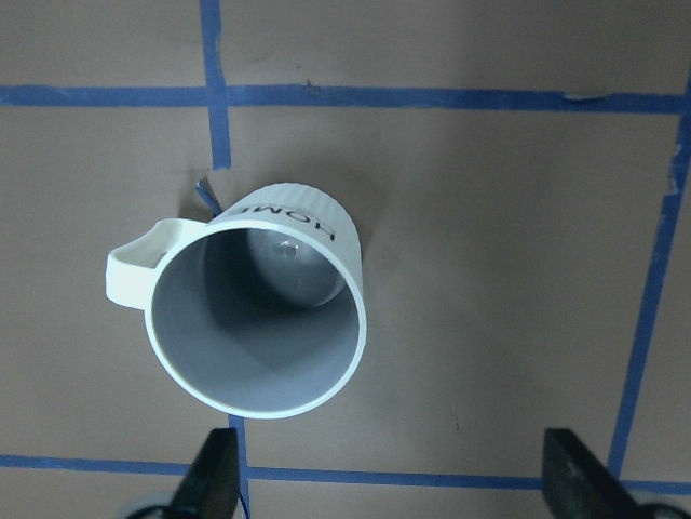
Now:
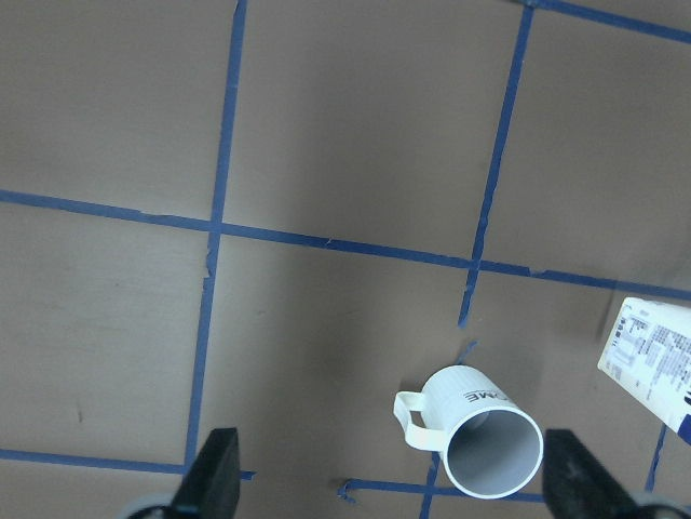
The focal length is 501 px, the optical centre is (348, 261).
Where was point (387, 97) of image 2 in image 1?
out of view
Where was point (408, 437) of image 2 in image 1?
out of view
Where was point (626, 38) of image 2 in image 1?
out of view
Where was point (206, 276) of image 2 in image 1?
[670, 191]
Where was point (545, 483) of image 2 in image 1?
on the gripper
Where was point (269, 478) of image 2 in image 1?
out of view
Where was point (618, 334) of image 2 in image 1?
out of view
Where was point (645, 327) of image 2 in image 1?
out of view
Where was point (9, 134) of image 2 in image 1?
out of view
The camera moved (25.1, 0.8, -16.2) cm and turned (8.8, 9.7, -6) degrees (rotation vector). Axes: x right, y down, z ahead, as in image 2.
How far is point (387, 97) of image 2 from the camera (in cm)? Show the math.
In image 1: out of view, so can't triangulate
Depth by eye ≈ 43.9 cm
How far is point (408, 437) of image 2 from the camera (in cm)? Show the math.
In image 1: out of view, so can't triangulate
Depth by eye ≈ 41.4 cm
